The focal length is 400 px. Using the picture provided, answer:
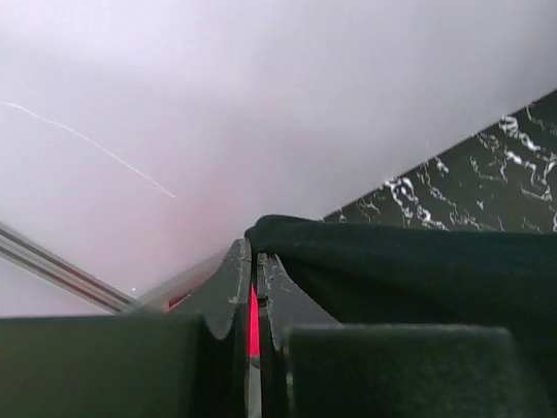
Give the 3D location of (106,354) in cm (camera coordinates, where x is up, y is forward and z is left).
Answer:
(-1.2, 3.2, 1.4)

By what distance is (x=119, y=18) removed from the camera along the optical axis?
1.375 feet

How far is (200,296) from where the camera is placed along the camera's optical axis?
9.2 centimetres

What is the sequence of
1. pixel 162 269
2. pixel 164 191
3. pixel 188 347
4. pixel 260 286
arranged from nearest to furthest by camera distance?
pixel 188 347, pixel 260 286, pixel 164 191, pixel 162 269

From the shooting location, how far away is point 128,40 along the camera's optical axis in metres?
0.438

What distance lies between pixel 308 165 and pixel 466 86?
282mm

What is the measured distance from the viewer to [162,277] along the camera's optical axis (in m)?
0.753

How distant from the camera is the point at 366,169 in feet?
2.347

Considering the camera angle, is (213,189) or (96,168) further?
(213,189)

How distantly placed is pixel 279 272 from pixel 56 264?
2.062ft

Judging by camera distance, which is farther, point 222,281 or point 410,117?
point 410,117

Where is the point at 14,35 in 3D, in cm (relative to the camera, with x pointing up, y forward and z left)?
(18.0, 39.7, 27.3)

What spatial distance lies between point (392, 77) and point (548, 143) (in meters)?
0.291

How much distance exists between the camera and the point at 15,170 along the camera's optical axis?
504 mm

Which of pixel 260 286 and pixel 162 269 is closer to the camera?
pixel 260 286

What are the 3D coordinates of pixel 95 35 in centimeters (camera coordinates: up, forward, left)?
(18.9, 42.3, 19.9)

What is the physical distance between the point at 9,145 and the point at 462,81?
65.5 centimetres

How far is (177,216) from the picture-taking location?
2.143 ft

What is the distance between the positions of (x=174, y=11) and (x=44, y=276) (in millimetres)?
446

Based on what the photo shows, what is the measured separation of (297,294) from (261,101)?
0.486 meters

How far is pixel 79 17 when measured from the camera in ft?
1.329

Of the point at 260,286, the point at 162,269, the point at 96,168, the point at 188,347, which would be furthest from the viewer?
the point at 162,269

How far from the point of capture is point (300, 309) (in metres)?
0.087
